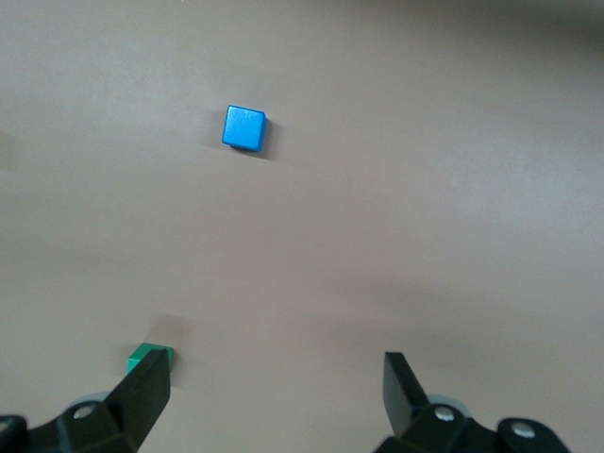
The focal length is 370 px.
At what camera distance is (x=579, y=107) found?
532 millimetres

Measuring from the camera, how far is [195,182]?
0.54 metres

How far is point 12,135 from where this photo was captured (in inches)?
20.59

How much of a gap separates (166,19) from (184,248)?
1.069 ft

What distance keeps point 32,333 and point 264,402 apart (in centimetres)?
38.1

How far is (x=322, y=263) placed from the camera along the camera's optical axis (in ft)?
1.83

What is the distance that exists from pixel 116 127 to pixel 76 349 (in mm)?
352

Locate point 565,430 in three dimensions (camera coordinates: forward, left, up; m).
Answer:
(0.608, -0.439, -0.341)

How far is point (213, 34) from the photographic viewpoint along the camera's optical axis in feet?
1.67

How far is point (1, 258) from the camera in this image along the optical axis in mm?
548

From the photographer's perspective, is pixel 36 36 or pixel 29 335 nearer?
pixel 36 36

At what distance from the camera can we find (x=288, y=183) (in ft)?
1.77

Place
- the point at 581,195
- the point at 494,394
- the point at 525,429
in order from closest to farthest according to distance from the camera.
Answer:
the point at 525,429 → the point at 581,195 → the point at 494,394

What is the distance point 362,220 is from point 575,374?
17.27 inches

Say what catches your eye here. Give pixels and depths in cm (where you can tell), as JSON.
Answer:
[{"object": "blue block", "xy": [245, 128], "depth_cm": 48.7}, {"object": "green cube", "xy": [145, 350]}]

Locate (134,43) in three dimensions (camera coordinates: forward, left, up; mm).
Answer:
(508, 239, 259)

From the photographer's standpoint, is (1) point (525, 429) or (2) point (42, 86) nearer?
(1) point (525, 429)

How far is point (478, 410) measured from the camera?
60.0cm
